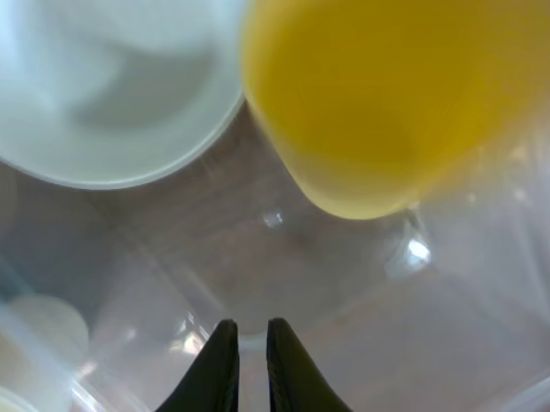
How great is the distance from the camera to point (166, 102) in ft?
0.560

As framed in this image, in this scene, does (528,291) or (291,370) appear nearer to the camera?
(291,370)

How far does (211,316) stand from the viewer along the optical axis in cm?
24.6

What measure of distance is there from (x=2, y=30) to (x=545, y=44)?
0.278 metres

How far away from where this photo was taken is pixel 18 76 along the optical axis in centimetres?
14.9

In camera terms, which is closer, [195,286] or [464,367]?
[195,286]

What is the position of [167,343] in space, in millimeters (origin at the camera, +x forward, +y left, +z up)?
(248, 73, -94)

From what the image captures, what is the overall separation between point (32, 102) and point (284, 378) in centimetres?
15.5

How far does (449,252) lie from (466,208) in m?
0.032

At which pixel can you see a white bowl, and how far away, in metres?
(72, 93), 0.164 metres

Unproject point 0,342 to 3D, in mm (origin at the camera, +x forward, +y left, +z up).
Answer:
(172, 133, -66)

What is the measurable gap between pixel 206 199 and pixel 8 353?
12.4 cm

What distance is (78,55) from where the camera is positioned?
0.539 ft

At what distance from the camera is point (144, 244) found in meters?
0.224

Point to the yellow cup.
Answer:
(392, 103)

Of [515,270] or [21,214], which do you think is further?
[515,270]

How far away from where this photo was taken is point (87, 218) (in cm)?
21.4

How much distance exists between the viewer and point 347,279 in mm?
251

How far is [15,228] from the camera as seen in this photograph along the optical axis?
0.210 metres
